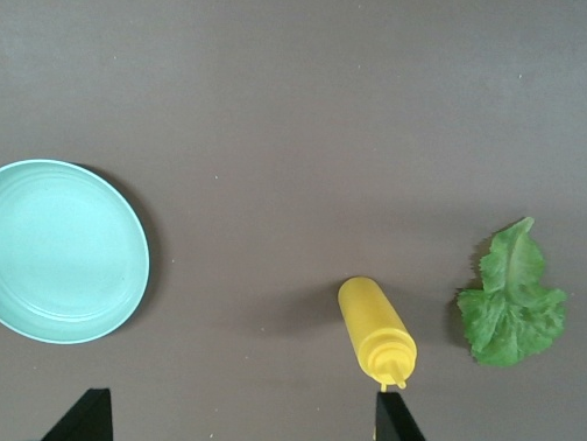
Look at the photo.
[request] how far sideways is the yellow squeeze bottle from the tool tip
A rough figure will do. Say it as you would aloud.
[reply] right: nine centimetres
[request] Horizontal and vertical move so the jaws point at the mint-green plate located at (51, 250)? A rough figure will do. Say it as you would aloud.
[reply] left: twenty-three centimetres, up: one centimetre
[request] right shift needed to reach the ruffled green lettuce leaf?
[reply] yep
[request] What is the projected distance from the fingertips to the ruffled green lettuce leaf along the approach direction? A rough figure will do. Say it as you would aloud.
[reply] thirty-two centimetres
